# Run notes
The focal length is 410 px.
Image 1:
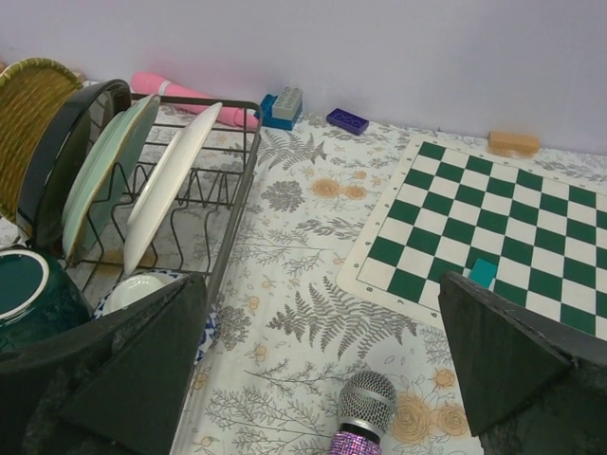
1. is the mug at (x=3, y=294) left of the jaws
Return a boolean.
true
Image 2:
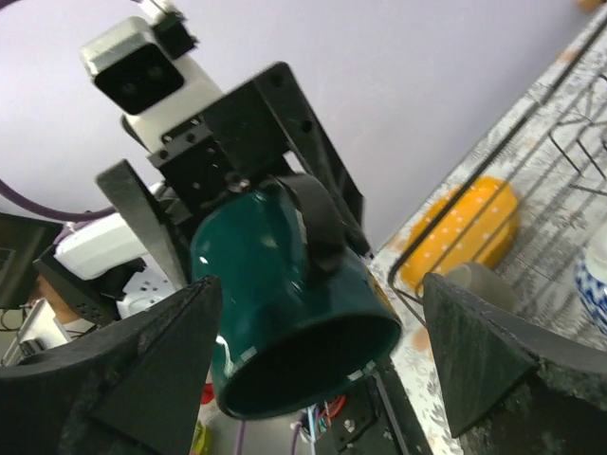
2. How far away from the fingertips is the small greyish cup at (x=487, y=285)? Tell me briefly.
The small greyish cup at (x=487, y=285) is 0.295 meters away.
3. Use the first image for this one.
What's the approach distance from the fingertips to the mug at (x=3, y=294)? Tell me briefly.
The mug at (x=3, y=294): 0.084 meters.
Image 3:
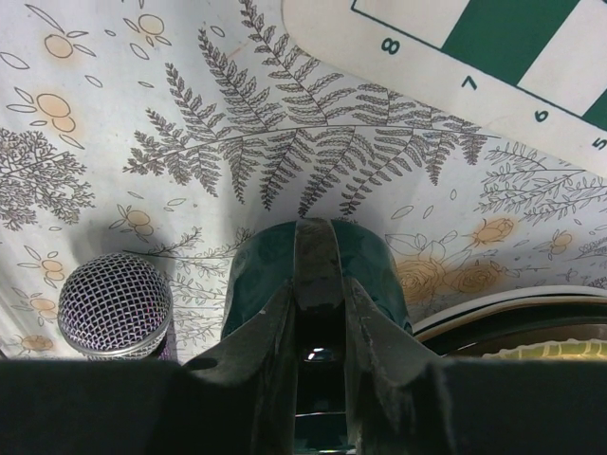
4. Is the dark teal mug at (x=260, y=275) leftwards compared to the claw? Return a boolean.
true
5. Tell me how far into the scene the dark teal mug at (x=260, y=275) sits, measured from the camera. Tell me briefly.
About 0.164 meters.
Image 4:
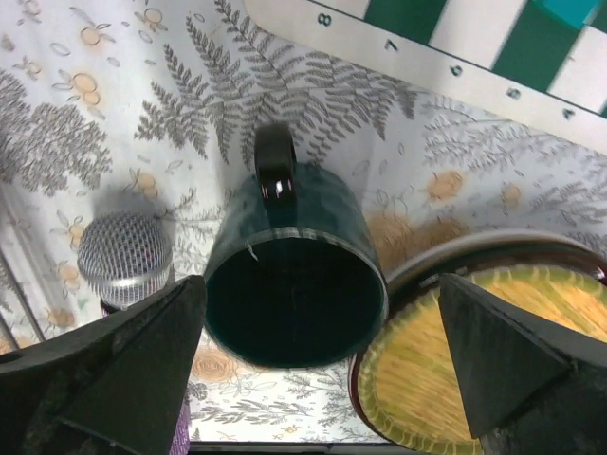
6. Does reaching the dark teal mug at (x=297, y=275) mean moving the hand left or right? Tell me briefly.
Left, as far as I can tell.
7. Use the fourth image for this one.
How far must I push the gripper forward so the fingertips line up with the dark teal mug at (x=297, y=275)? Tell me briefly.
It's 0.070 meters.
